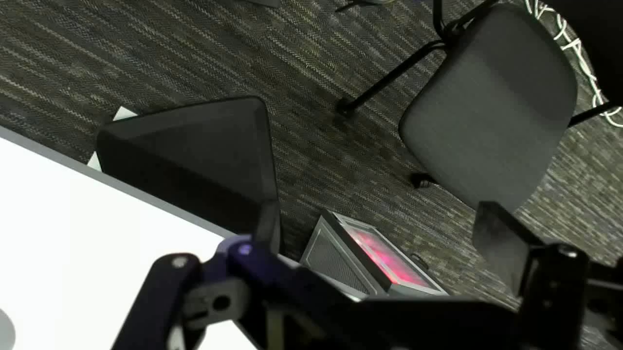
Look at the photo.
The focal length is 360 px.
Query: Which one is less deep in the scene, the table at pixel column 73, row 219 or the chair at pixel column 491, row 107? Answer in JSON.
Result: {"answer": "table"}
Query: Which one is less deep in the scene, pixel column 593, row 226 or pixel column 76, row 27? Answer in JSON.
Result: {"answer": "pixel column 76, row 27"}
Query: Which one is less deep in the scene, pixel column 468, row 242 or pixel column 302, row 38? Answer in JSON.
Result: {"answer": "pixel column 302, row 38"}
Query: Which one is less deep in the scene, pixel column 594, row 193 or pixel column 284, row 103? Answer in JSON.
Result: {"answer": "pixel column 284, row 103"}
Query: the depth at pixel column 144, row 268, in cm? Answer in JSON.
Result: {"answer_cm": 41.7}
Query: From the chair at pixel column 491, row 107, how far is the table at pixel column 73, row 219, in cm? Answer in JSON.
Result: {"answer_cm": 87.5}
